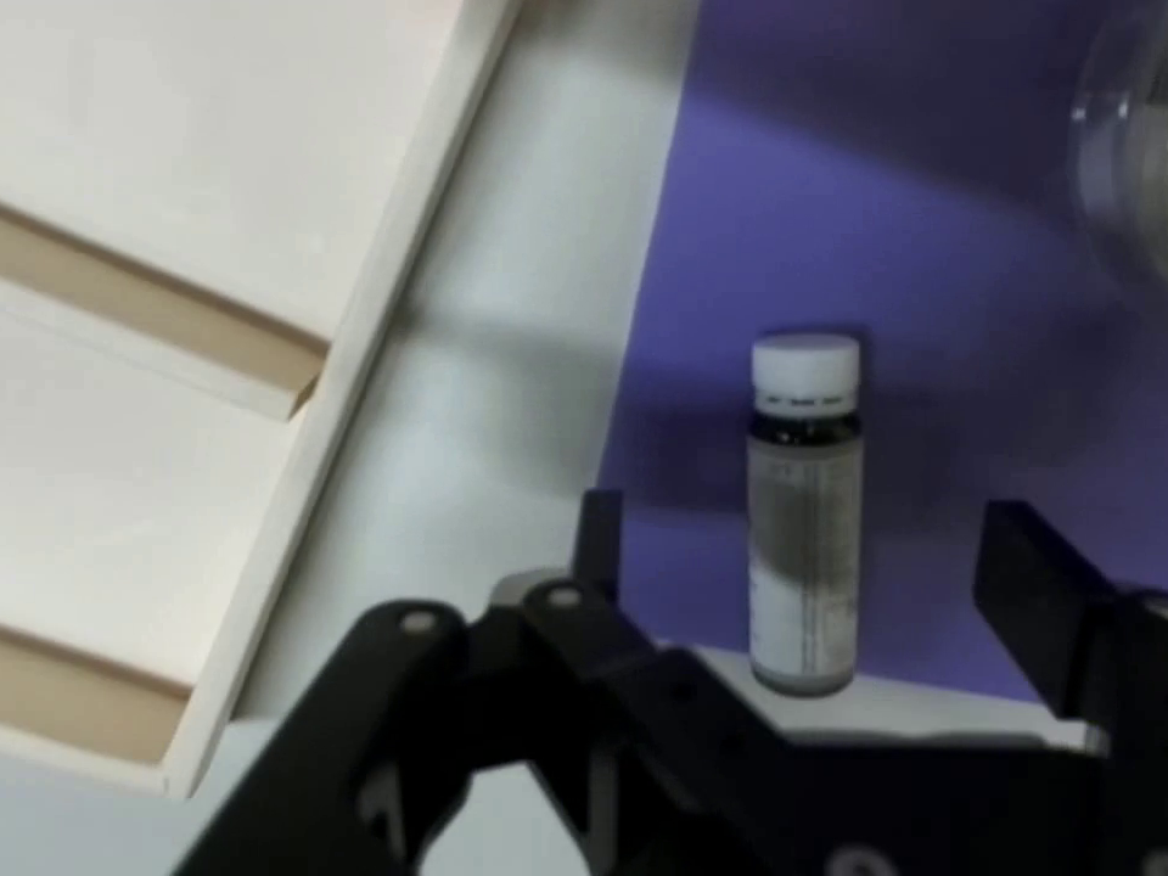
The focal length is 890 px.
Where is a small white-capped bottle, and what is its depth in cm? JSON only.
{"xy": [806, 537], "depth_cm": 19.7}
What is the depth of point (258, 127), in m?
0.175
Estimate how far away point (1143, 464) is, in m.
0.219
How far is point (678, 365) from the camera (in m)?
0.201
